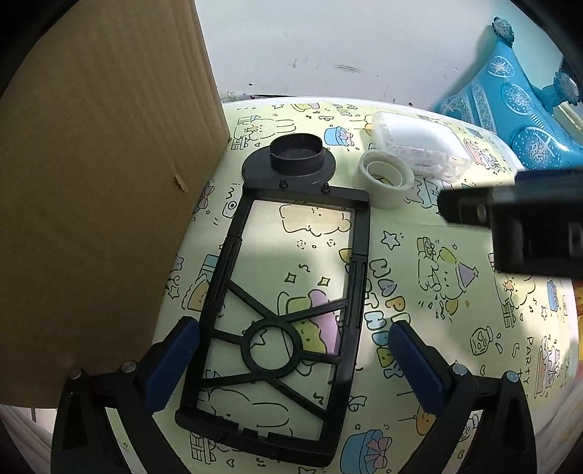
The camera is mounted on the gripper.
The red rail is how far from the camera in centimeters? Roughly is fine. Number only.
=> No red rail in this image.
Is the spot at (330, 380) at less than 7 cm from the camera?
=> No.
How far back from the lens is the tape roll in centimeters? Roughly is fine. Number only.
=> 16
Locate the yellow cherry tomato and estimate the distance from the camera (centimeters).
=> Yellow cherry tomato not visible.
